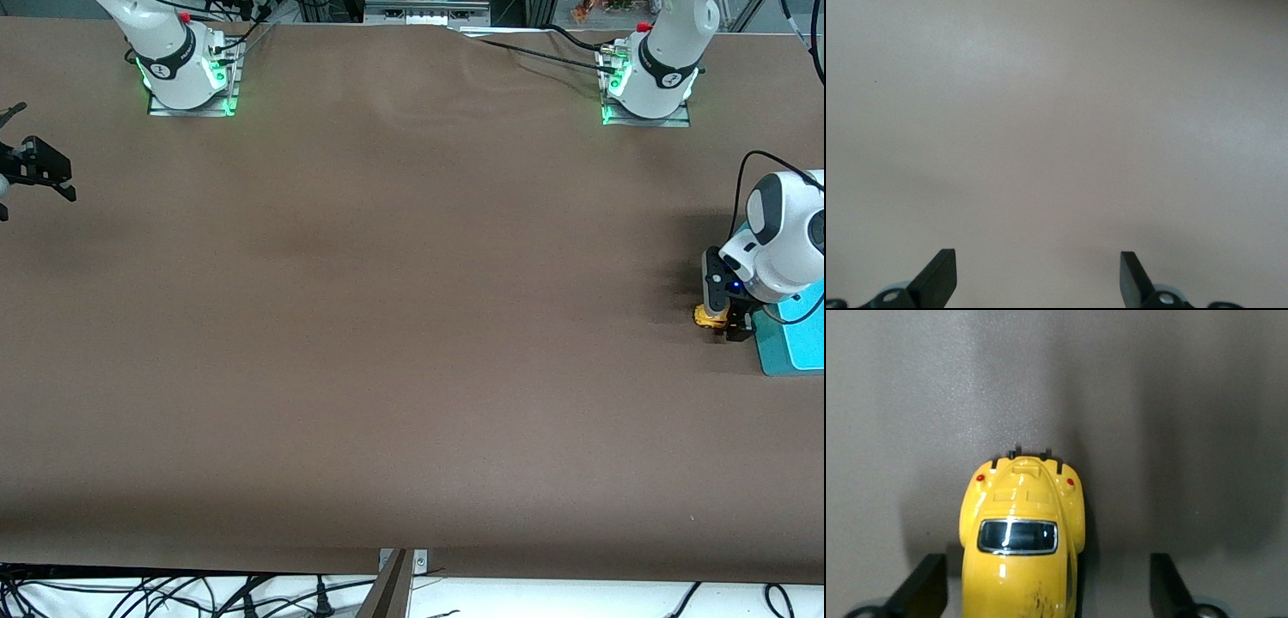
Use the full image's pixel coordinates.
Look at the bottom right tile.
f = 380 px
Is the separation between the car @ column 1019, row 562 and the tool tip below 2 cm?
Nope
